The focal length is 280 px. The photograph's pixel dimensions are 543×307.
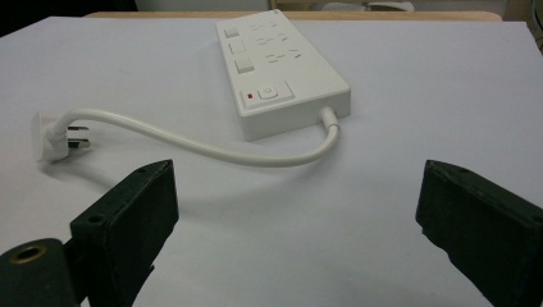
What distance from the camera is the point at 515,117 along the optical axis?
0.199 m

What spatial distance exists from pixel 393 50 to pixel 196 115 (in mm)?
214

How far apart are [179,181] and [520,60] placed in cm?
31.1

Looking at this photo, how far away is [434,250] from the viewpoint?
0.139m

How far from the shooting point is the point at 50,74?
36.5 cm

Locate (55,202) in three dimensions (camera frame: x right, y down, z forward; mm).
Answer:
(-152, 34, 195)

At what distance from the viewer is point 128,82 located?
12.48 inches

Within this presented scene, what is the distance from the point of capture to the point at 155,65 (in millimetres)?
342

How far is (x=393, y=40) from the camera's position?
1.011ft

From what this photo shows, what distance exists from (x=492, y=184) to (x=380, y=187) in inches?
3.80

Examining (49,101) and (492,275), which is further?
(49,101)

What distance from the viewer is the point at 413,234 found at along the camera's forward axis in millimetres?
146

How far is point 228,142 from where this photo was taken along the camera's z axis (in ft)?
0.718

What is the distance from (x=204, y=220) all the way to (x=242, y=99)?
0.319 feet

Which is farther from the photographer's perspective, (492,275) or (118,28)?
(118,28)

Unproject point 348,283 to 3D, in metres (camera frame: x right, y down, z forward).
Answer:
(0.038, 0.062, 0.133)

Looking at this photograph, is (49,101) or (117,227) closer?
(117,227)

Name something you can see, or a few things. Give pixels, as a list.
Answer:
- cord (211, 150)
